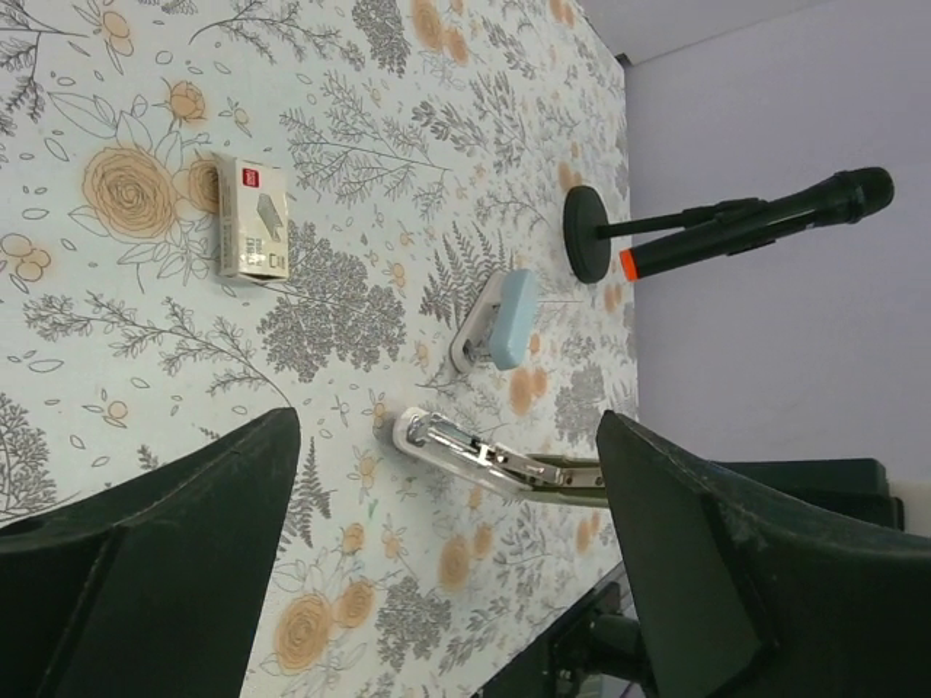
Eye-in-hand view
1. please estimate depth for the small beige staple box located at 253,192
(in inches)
About 10.8 in from the camera.
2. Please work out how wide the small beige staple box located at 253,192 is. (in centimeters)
Probably around 3.2 cm.
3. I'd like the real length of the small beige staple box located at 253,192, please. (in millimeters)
Probably 57 mm.
